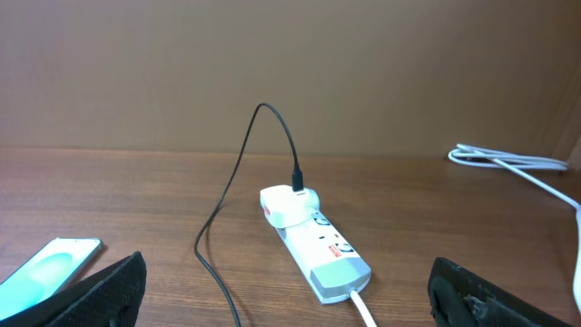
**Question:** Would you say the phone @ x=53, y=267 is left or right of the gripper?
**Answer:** left

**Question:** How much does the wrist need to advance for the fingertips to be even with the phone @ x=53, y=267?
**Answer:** 18.4 centimeters

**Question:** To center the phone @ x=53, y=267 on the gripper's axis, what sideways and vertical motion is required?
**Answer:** left by 27.3 centimeters / down by 18.0 centimeters

